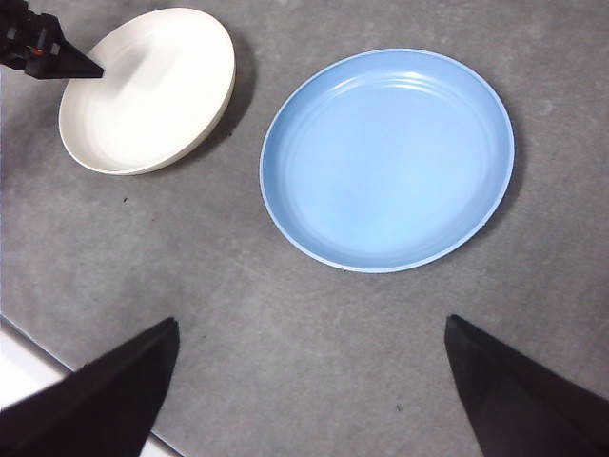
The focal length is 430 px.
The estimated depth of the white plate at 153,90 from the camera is four hundred fifty-nine millimetres.
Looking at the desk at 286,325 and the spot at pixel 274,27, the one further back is the spot at pixel 274,27.
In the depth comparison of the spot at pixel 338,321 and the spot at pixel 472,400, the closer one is the spot at pixel 472,400.
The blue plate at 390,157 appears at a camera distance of three hundred sixty-one millimetres.
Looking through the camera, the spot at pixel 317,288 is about three hundred forty-three millimetres away.
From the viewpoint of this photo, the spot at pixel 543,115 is three hundred forty-five millimetres away.
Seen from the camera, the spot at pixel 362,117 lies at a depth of three hundred eighty millimetres.
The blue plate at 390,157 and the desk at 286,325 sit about one hundred sixty-three millimetres from each other.
